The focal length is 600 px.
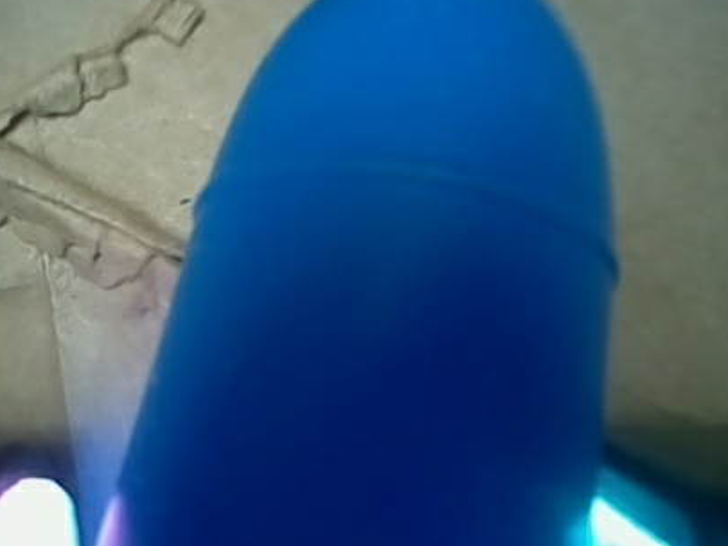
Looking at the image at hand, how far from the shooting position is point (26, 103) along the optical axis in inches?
3.85

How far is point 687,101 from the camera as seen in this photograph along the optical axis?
10.2 centimetres

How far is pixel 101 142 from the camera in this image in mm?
99

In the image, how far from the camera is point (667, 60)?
0.337ft

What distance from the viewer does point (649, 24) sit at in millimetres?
103

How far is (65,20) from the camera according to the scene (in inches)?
3.97

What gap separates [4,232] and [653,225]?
109 millimetres

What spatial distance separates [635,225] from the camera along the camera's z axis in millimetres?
101

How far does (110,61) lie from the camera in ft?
0.329

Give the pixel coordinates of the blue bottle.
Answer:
(405, 333)

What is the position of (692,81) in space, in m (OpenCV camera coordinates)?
(0.054, -0.031, 0.103)

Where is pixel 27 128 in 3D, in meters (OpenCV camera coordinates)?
(-0.059, -0.026, 0.097)
